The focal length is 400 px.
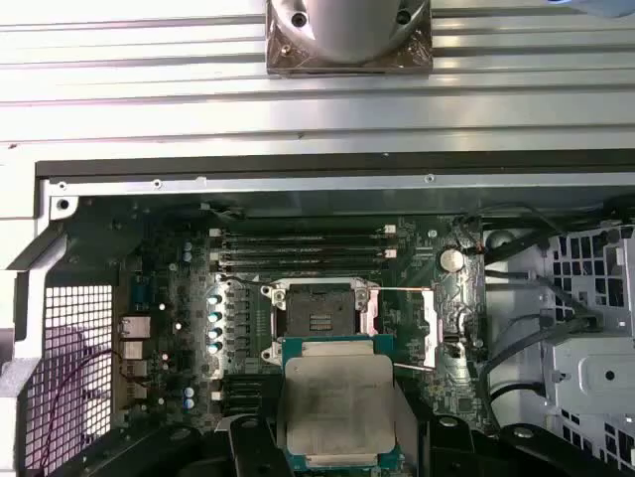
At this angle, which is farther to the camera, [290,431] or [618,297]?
[618,297]

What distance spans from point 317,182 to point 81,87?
0.322 metres

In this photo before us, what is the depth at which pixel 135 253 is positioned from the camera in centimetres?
32.4

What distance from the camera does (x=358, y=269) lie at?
0.341 metres

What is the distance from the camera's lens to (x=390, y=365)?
0.159 meters

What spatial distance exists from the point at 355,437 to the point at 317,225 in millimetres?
211

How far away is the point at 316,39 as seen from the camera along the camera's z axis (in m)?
0.353

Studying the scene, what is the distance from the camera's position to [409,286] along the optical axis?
34.0cm

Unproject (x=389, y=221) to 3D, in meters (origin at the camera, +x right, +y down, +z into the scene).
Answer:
(0.065, -0.019, 0.343)

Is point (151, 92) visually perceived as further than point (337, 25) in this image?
Yes

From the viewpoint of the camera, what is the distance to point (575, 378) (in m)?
0.252

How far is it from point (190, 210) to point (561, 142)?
341 millimetres

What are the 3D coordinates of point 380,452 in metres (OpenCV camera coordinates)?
(0.026, 0.083, 0.154)

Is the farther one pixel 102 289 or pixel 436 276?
pixel 436 276

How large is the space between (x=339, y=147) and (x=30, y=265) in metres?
0.264

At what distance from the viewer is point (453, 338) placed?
0.323 meters

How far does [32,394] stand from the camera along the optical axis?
0.727ft

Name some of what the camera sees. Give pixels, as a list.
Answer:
- cpu cover (433,322)
